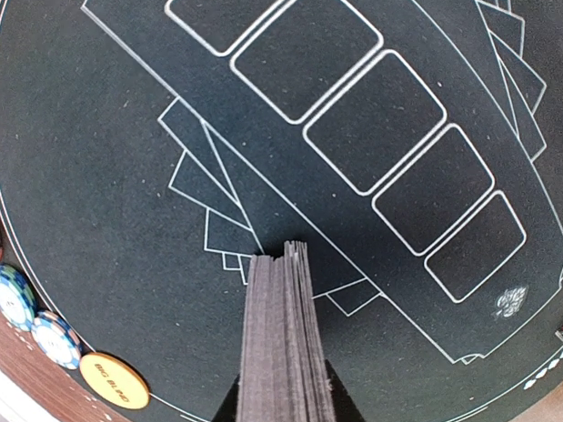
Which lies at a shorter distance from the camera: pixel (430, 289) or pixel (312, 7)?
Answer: Pixel (312, 7)
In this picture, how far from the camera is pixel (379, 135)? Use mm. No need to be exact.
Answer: 102 mm
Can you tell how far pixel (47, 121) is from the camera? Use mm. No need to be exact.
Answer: 108 mm
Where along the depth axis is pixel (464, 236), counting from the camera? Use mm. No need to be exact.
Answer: 112 mm
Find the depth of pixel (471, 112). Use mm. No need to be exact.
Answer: 97 mm
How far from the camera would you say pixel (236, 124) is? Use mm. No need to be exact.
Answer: 105 mm
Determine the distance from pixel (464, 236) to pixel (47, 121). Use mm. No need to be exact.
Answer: 188 mm
